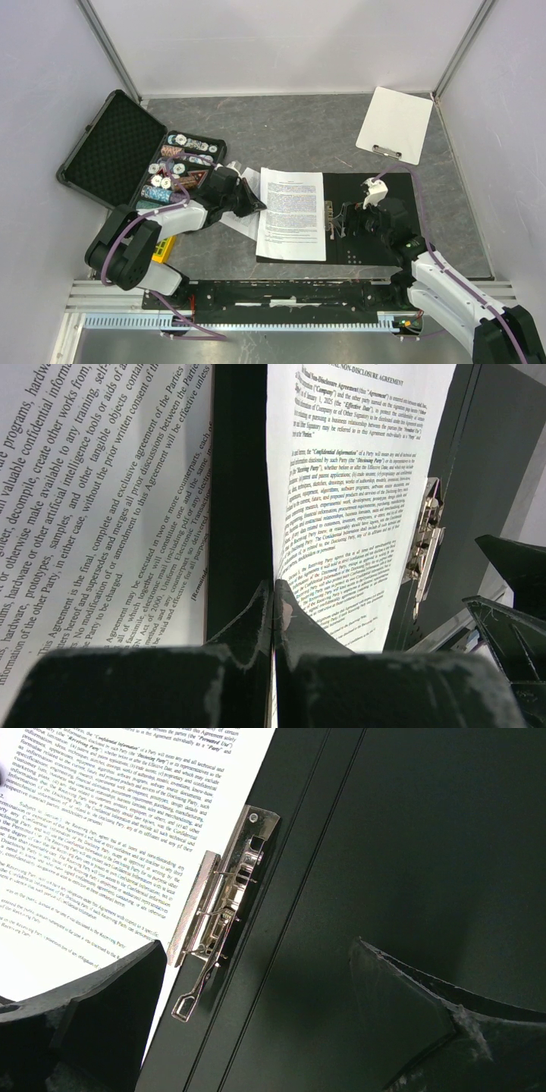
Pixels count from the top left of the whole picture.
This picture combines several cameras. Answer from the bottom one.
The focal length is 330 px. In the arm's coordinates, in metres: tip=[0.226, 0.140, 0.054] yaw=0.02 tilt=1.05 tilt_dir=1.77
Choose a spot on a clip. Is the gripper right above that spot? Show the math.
Clip: pixel (224, 903)
Spot straight below the gripper: (279, 949)
Gap right in the image ≈ -0.031 m
Gap up in the image ≈ 0.027 m
Image right, in the arm's axes = (cos(yaw), sin(yaw)) = (cos(0.02), sin(0.02)) = (1.000, 0.020)
Image up, in the arm's axes = (-sin(yaw), cos(yaw)) = (-0.020, 1.000)
Move = gap right × image right + gap up × image up = -0.031 × (1.000, 0.020) + 0.027 × (-0.020, 1.000) = (-0.032, 0.026) m
New position = tip + move = (0.226, 0.140) + (-0.032, 0.026) = (0.194, 0.166) m
Length of the move = √((-0.032)² + 0.026²) = 0.041 m
Lined up (within 0.02 m)? 0.041 ≥ 0.02, so no
